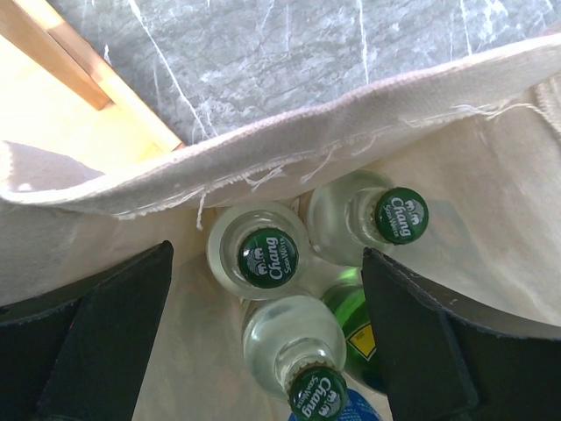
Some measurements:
Prompt: To push the blue-capped plastic bottle at pixel (359, 408) toward the gripper, which side of it should your hand go on, right or left, as seen from the camera?
Response: Right

Prompt: Working up from the photo's lower edge, would the green-capped bottle at pixel (258, 246) be met sooner than the blue-capped plastic bottle at pixel (359, 408)?
Response: No

Prompt: If I draw an arrow from the gripper to the green bottle at pixel (345, 300), does it point left or right?
Response: Right

Prompt: Seen from the camera, which direction should I sweep my arm to get from the blue-capped plastic bottle at pixel (359, 408) over to the green-capped bottle at pixel (258, 246): left or right?
Response: Left

Prompt: If the picture were mirrored top-to-bottom, would the green bottle at pixel (345, 300) then sit nearer the bottom edge than the blue-capped plastic bottle at pixel (359, 408)?
Response: Yes

Prompt: Between the claim that the green-capped bottle at pixel (258, 246) is further left than the green bottle at pixel (345, 300) and the claim that the green bottle at pixel (345, 300) is further left than the green-capped bottle at pixel (258, 246), which is mistaken, the second claim or the first claim?
Response: The second claim

